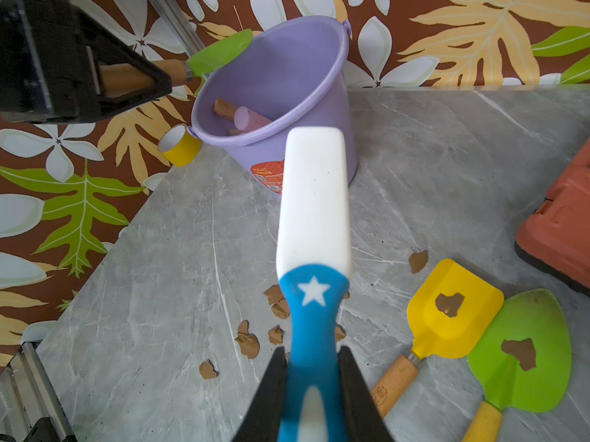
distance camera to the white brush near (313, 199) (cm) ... 12
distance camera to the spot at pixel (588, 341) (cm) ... 21
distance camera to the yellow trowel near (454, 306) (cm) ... 26
